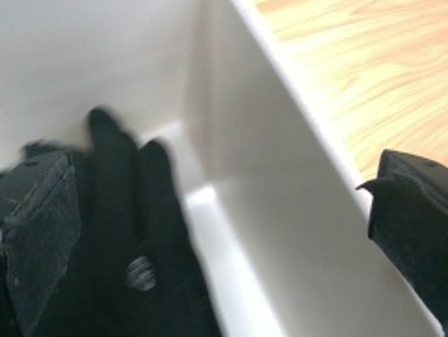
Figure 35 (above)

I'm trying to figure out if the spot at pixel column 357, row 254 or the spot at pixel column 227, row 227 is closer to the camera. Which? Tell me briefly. the spot at pixel column 357, row 254
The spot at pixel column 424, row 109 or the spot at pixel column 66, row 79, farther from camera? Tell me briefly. The farther one is the spot at pixel column 424, row 109.
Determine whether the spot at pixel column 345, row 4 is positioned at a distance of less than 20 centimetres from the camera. No.
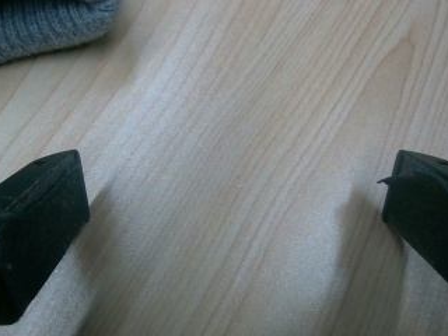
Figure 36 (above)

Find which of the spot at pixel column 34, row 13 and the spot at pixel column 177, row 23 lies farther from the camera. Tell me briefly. Farther: the spot at pixel column 177, row 23
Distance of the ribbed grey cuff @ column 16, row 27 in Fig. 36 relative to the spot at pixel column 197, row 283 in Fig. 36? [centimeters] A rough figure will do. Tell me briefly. Roughly 11 centimetres.
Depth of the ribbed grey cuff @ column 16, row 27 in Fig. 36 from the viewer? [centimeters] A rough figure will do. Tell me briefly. About 10 centimetres.
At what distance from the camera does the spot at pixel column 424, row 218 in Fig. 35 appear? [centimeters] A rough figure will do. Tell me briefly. That's 9 centimetres.
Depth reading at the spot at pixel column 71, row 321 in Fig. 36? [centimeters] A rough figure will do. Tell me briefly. The spot at pixel column 71, row 321 in Fig. 36 sits about 8 centimetres away.
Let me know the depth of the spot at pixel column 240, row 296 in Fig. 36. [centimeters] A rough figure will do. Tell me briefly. Close to 9 centimetres.
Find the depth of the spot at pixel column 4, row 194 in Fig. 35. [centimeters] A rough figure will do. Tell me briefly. I'd estimate 8 centimetres.
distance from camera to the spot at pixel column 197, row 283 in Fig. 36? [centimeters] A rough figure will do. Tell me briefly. Around 9 centimetres.
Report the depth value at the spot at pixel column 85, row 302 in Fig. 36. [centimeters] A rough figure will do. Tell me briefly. Its depth is about 9 centimetres.
